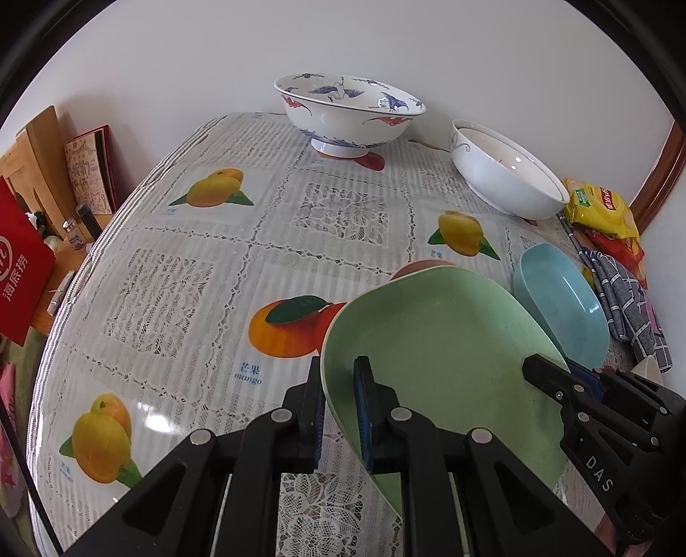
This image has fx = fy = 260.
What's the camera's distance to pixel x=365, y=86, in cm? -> 28.8 cm.
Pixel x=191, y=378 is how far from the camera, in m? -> 0.136 m.
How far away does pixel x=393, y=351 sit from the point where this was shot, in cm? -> 14.0 cm.
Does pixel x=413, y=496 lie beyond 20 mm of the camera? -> Yes.
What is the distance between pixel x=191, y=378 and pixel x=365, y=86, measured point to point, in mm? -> 406 mm.
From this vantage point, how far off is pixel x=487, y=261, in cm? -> 22.8 cm.
